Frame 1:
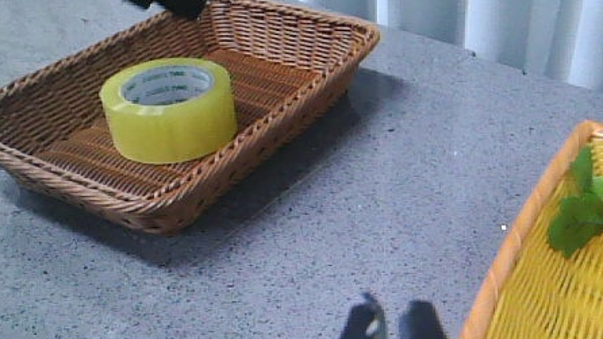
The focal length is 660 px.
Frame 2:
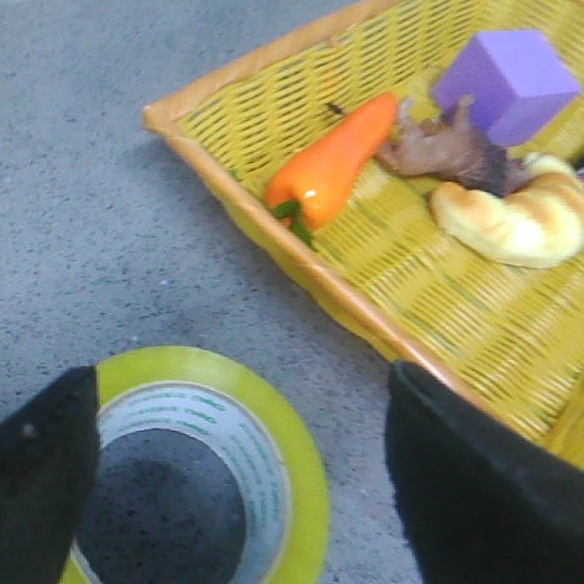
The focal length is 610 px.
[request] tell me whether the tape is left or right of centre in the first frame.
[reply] Left
